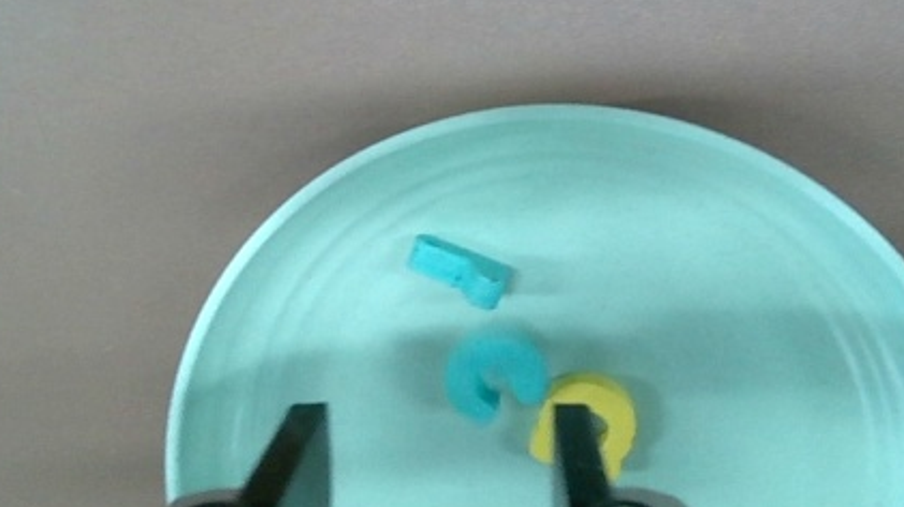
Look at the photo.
delta to the green plate seen at <868, 338> (gripper frame) ... 3.9 inches to the right, 0.5 inches up, 1.1 inches forward
